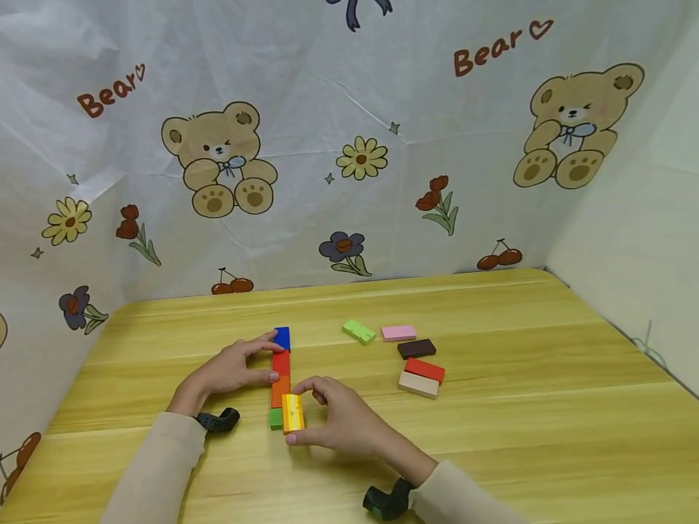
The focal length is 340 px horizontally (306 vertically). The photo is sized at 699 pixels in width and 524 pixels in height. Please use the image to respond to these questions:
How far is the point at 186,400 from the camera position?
0.47 m

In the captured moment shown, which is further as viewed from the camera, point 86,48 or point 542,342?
point 542,342

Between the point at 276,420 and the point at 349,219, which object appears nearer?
the point at 276,420

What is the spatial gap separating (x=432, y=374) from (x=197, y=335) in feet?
1.45

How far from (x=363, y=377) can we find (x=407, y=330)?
0.460 feet

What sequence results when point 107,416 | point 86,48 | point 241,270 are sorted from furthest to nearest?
point 241,270
point 107,416
point 86,48

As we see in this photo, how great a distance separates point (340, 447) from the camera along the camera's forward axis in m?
0.42

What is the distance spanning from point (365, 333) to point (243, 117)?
1.557ft

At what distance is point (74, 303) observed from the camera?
1.866 ft

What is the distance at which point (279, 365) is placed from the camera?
1.932 ft

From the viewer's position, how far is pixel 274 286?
2.573 feet

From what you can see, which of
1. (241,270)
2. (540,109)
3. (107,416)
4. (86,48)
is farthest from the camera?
(241,270)

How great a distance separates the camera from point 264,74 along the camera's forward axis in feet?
1.70

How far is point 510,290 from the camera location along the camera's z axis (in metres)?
0.80

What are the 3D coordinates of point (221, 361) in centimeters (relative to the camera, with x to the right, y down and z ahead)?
(-21.1, 18.3, 54.1)

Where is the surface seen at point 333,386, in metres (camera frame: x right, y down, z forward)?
(-0.023, 0.191, 0.474)

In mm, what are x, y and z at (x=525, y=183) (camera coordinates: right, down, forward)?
(339, -171, 726)

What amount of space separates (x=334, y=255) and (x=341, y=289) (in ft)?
0.31

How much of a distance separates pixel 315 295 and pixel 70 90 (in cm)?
58.1

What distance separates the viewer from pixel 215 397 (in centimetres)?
54.3

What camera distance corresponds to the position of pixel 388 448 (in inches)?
16.16

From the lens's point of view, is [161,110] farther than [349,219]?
No

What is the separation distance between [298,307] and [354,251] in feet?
0.59
